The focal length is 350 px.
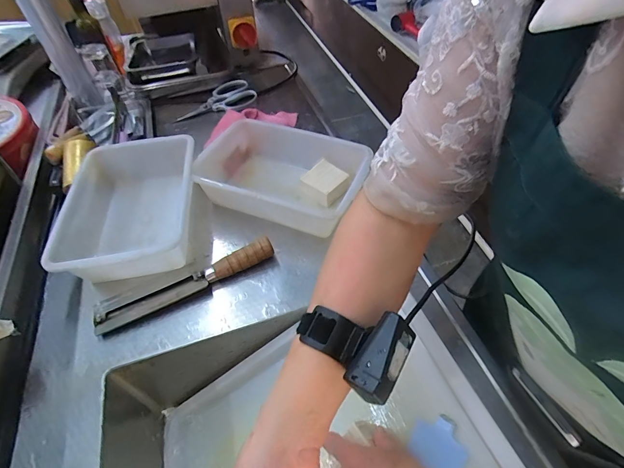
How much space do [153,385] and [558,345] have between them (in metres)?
0.509

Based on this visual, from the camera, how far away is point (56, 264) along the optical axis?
477 mm

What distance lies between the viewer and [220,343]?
49.6 cm

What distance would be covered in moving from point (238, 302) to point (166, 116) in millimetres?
632

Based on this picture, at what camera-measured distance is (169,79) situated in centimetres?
89.6

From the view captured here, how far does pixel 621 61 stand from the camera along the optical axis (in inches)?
5.69

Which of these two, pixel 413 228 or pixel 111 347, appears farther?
pixel 111 347

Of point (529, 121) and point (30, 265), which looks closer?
point (529, 121)

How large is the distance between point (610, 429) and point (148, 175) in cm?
71.8

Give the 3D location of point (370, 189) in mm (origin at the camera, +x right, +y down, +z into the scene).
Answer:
(56, -43, 336)

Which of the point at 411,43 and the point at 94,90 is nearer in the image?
the point at 94,90

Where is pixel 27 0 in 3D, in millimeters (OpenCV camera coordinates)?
(-591, -485, 733)

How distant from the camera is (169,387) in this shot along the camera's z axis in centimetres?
54.3

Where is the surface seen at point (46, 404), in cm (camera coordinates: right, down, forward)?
(-32.2, 20.7, 42.8)

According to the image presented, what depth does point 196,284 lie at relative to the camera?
51.7 cm

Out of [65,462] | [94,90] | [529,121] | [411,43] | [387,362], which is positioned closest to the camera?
[529,121]

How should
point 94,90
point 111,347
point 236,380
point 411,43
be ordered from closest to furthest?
1. point 111,347
2. point 236,380
3. point 94,90
4. point 411,43

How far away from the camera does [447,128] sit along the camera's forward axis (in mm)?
250

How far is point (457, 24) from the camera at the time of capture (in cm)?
22.0

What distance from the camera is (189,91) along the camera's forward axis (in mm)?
901

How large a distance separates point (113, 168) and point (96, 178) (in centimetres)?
3.8

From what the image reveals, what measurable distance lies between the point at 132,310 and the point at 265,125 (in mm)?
402

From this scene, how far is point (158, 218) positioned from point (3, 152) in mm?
333
